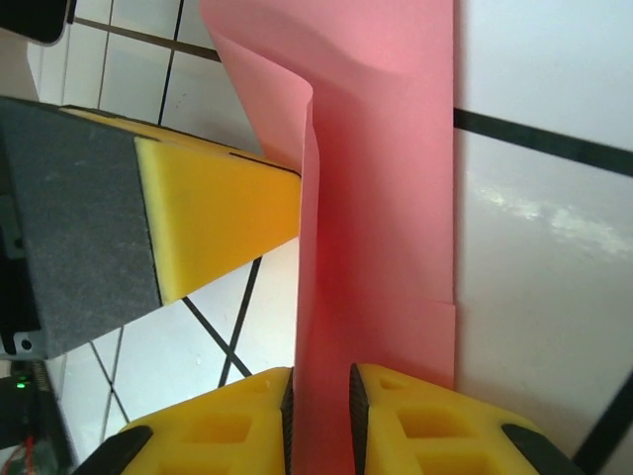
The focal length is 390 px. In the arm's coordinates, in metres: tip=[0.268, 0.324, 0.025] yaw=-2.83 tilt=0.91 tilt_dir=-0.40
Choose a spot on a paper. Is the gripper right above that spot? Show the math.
Paper: pixel (343, 83)
Where the gripper would land: (352, 377)
Gap right in the image ~ 0.001 m
Gap up in the image ~ 0.077 m
Image right, in the arm's axes = (cos(yaw), sin(yaw)) = (cos(-2.83), sin(-2.83)) = (-0.952, -0.307)
Image up, in the arm's axes = (-sin(yaw), cos(yaw)) = (0.307, -0.952)
Move = gap right * image right + gap up * image up = 0.001 * (-0.952, -0.307) + 0.077 * (0.307, -0.952) = (0.023, -0.074) m
Target = tip + move = (0.268, 0.324) + (0.023, -0.074) = (0.291, 0.250) m
Length of the move = sqrt(0.023**2 + (-0.074)**2) = 0.077 m
Lined up (within 0.02 m)? 0.077 >= 0.02, so no
